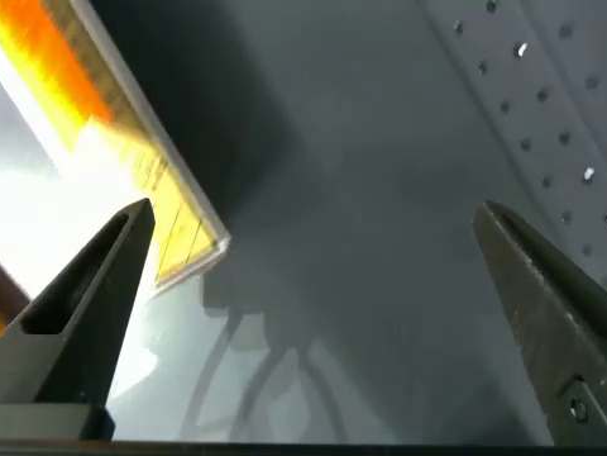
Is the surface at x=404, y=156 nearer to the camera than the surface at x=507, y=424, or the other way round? surface at x=404, y=156
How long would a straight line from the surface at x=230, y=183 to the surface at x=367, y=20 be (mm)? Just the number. 108
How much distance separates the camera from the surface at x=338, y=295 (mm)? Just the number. 222
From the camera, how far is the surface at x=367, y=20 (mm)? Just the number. 212
